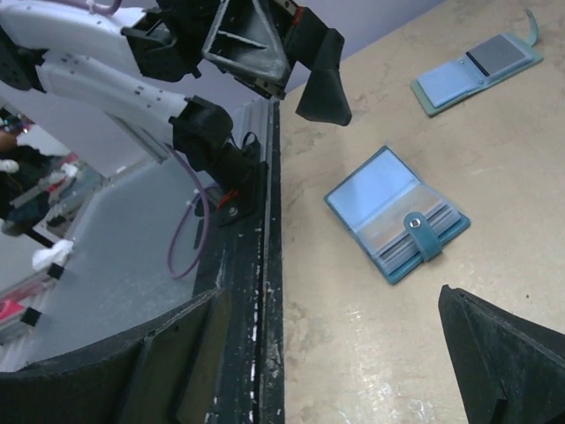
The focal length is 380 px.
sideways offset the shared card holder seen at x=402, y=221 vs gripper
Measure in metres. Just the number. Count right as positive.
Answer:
0.072
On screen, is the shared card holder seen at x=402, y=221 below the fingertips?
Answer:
no
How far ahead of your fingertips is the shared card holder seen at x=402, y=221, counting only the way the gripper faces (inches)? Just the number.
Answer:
8.4
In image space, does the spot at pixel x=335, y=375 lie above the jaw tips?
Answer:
no
